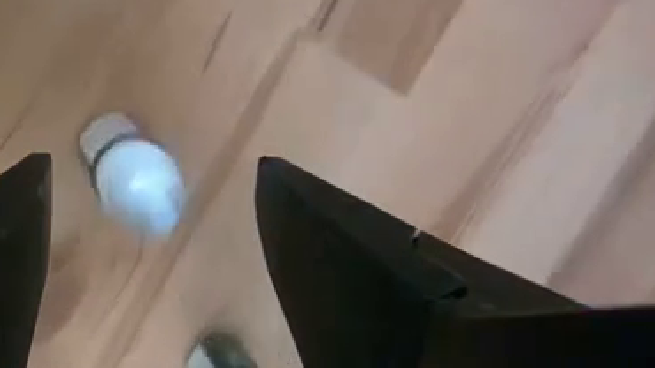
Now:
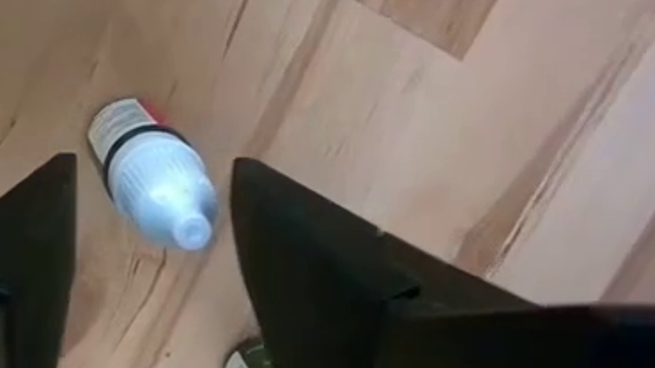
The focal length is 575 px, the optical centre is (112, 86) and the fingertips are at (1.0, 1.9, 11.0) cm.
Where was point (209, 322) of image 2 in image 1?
[176, 315]
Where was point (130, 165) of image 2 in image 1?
[117, 165]
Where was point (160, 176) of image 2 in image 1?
[142, 174]
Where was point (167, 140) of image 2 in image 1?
[149, 146]
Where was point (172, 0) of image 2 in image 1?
[160, 30]
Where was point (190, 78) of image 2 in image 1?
[171, 97]
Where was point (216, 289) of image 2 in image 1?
[184, 284]
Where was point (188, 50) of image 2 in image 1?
[171, 73]
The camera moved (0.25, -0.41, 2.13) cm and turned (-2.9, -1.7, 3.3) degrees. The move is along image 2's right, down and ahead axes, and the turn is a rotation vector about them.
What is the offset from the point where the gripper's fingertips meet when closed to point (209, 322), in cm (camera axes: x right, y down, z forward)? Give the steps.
In image 1: (176, 315)
Lens distortion: small
Without the rotation = (176, 315) rotated by (2.9, 1.7, -3.3) degrees = (204, 278)
Shift in y = 278 - 322 = -44 px
Pixels from centre = 278 - 86 = 192 px
Depth = (focal length · move down - pixels from centre · move ahead) / shift = (575 · (-0.41) - 192 · 2.13) / (-44) = (-235.75 - 408.96) / (-44) = -644.71 / (-44) = 14.7 cm
Right of the camera = (x - centre x) · depth / focal length = (209 - 112) · 14.7 / 575 = 2.5 cm
Down from the camera = (y - centre y) · depth / focal length = (322 - 86) · 14.7 / 575 = 6.0 cm
From the fingertips = (right, down, depth) - fingertips = (2.5, 6.0, 14.7) - (1.0, 1.9, 11.0) = (1.5, 4.1, 3.7) cm
Would closing now pinch that exact spot? no
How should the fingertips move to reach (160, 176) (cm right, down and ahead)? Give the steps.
In image 1: (142, 174)
Lens distortion: small
Without the rotation = (142, 174) rotated by (2.9, 1.7, -3.3) degrees = (163, 142)
Shift in y = 142 - 176 = -34 px
Pixels from centre = 142 - 86 = 56 px
Depth = (focal length · move down - pixels from centre · move ahead) / shift = (575 · (-0.41) - 56 · 2.13) / (-34) = (-235.75 - 119.28) / (-34) = -355.03 / (-34) = 10.4 cm
Right of the camera = (x - centre x) · depth / focal length = (160 - 112) · 10.4 / 575 = 0.9 cm
Down from the camera = (y - centre y) · depth / focal length = (176 - 86) · 10.4 / 575 = 1.6 cm
From the fingertips = (right, down, depth) - fingertips = (0.9, 1.6, 10.4) - (1.0, 1.9, 11.0) = (-0.1, -0.3, -0.6) cm
Would closing now pinch that exact spot? yes
